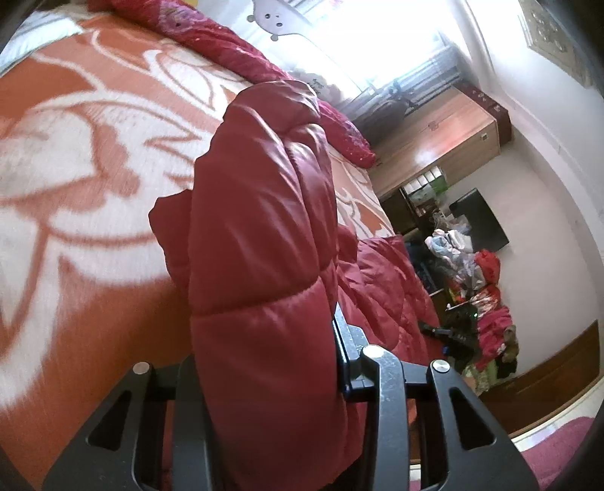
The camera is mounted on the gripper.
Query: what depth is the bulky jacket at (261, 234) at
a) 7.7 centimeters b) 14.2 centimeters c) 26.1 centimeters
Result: a)
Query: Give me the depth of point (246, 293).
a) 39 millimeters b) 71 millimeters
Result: b)
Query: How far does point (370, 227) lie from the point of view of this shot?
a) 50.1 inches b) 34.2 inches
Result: b)
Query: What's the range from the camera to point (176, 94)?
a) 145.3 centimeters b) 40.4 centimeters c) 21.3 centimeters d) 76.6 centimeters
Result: b)
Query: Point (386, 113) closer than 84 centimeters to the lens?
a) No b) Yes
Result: a)
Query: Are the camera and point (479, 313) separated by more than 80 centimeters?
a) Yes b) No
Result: a)
